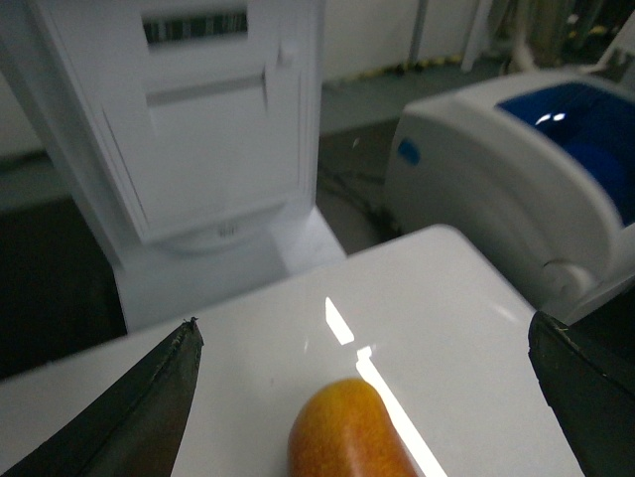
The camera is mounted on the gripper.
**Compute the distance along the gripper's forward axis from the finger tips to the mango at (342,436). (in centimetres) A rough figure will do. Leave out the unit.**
4

